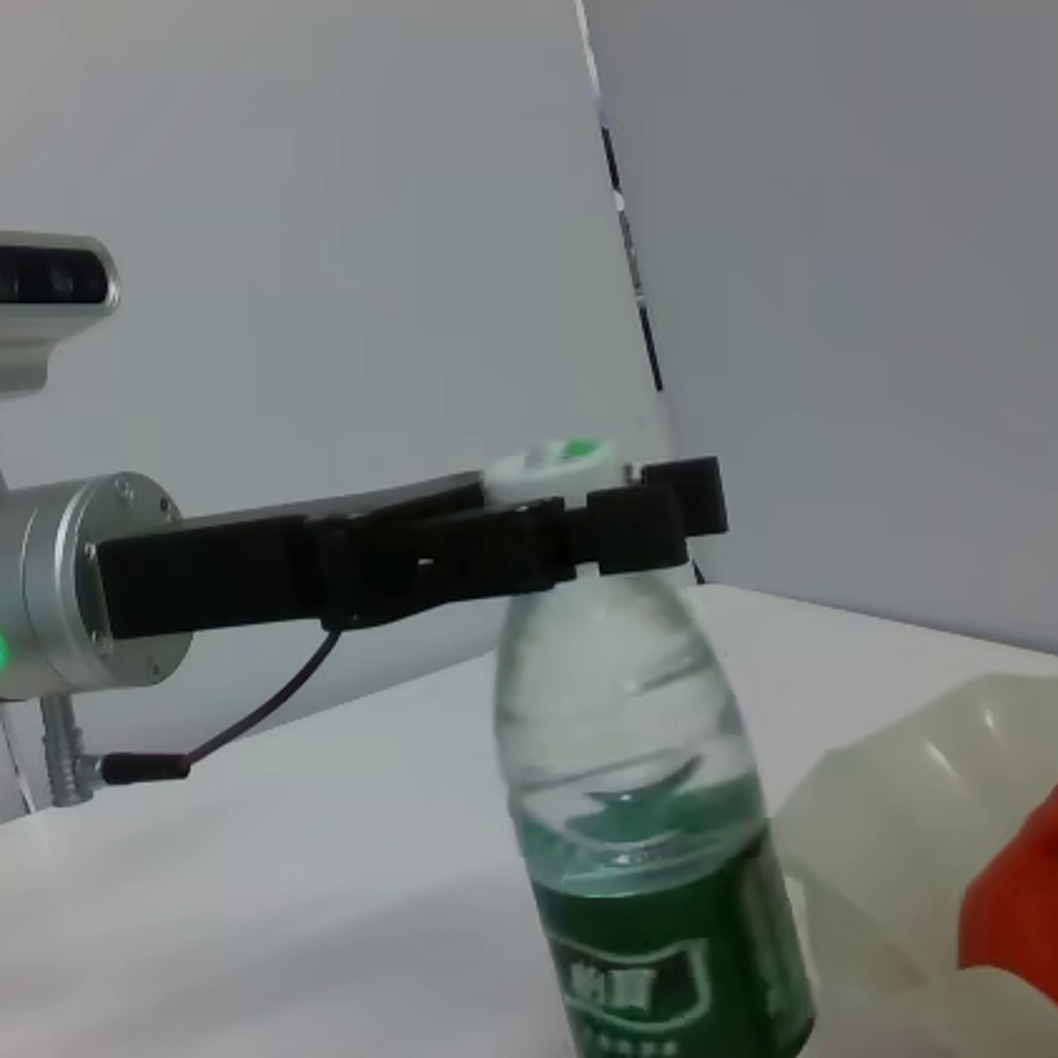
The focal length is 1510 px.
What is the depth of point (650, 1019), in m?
0.347
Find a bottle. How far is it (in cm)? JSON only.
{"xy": [623, 745], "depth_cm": 34.5}
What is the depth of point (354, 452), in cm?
84.5
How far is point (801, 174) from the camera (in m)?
0.732
